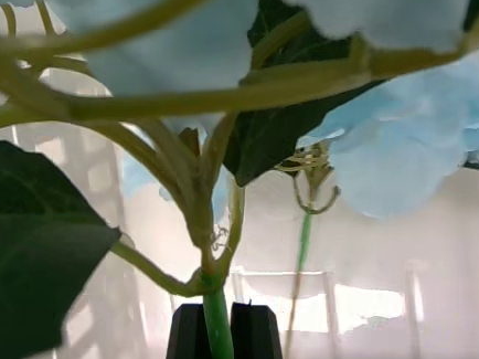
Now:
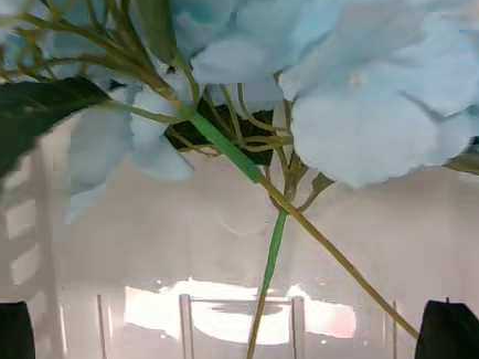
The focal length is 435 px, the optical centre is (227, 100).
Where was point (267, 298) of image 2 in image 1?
[305, 272]
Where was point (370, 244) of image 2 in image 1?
[386, 225]
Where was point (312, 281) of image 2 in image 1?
[340, 256]
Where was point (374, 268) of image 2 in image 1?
[391, 245]
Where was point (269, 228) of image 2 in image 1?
[302, 214]
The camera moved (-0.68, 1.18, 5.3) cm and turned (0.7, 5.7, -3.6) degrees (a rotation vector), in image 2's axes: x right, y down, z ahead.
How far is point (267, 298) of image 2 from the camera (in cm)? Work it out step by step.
Match in image 1: (305, 272)
Lens distortion: small
With the camera's turn undone = (305, 272) rotated by (-0.7, -5.7, 3.6) degrees = (250, 279)
Parallax in y = 279 - 298 = -19 px
Pixels from centre = 279 - 100 = 179 px
Depth = (focal length * move down - pixels from centre * move ahead) / parallax = (435 * 1.18 - 179 * 5.3) / (-19) = (513.3 - 948.7) / (-19) = -435.4 / (-19) = 22.9 cm
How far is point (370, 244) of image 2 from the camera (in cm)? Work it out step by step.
Match in image 1: (386, 225)
Lens distortion: small
With the camera's turn undone = (386, 225) rotated by (-0.7, -5.7, 3.6) degrees = (331, 235)
Parallax in x = 331 - 370 = -39 px
Pixels from centre = 331 - 227 = 104 px
Depth = (focal length * move right - pixels from centre * move ahead) / parallax = (435 * (-0.68) - 104 * 5.3) / (-39) = (-295.8 - 551.2) / (-39) = -847 / (-39) = 21.7 cm
